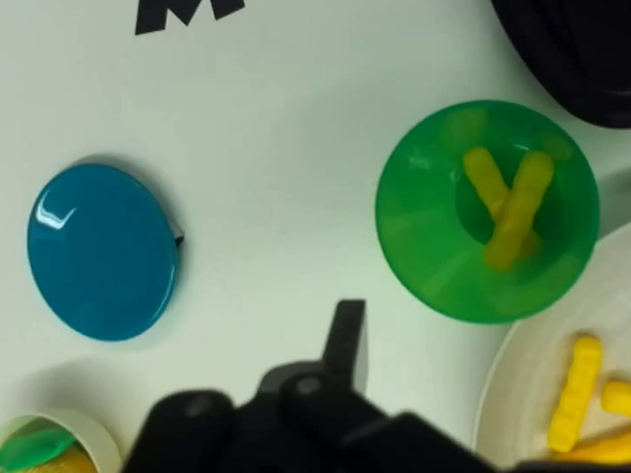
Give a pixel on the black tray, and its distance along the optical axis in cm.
(615, 91), 23.3cm
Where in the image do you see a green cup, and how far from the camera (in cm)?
(410, 248), 24.4cm
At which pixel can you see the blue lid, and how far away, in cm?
(104, 251), 36.9cm
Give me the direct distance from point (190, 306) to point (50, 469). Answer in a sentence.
Going straight from point (190, 306) to point (50, 469) covers 10.6cm.
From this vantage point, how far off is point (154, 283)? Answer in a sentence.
The z-distance from the camera to point (154, 283) is 35.6cm.
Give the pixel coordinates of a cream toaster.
The camera can't see the cream toaster from here.
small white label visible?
no
